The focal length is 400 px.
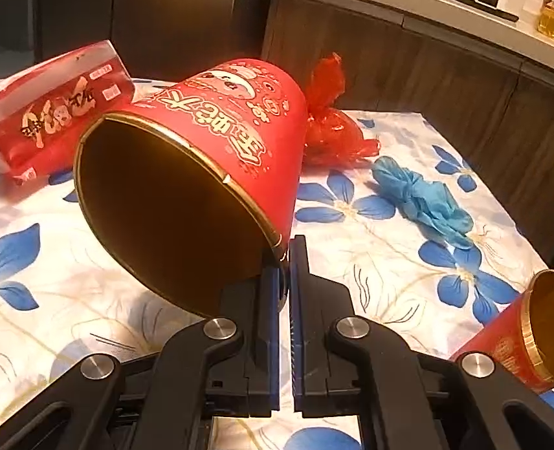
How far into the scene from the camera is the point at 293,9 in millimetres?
829

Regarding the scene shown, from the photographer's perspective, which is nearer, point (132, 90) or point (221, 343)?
point (221, 343)

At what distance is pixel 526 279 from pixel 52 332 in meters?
0.376

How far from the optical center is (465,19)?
69.0cm

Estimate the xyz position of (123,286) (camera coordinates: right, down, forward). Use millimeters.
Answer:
(-95, 41, 236)

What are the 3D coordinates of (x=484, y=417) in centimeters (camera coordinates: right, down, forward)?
(3.4, 3.4, 5.6)

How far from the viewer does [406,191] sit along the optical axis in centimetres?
34.0

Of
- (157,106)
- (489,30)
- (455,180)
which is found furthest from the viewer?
(489,30)

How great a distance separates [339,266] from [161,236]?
169 mm

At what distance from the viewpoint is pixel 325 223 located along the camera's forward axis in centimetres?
31.8

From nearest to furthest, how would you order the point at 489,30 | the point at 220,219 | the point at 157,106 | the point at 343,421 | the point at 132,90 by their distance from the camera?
the point at 157,106, the point at 220,219, the point at 343,421, the point at 132,90, the point at 489,30

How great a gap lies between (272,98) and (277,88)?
0.011 metres

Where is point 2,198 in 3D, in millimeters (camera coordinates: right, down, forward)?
(-210, -11, 255)

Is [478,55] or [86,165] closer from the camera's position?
[86,165]

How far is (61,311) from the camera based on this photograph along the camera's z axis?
20.7 centimetres

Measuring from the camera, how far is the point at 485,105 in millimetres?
794

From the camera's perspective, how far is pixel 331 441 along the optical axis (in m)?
0.195

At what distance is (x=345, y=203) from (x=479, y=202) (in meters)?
0.193

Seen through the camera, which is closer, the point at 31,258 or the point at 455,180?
the point at 31,258

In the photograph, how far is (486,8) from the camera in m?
0.834

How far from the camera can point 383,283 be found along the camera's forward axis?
0.924 ft

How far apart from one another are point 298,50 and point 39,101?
2.428 ft

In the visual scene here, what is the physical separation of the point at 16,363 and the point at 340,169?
324 millimetres
